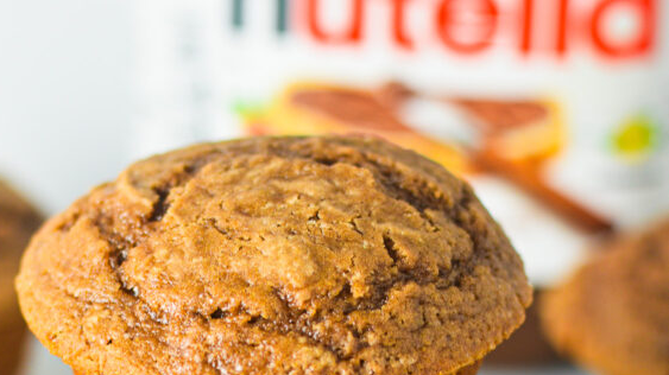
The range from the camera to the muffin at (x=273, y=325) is 32.0 cm.
